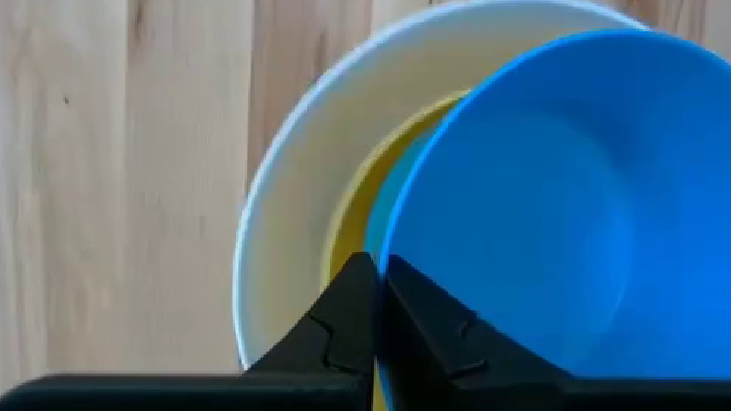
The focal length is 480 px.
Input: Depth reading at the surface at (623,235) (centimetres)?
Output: 15
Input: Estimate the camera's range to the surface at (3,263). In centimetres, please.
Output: 17
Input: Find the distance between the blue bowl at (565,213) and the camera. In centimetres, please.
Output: 15
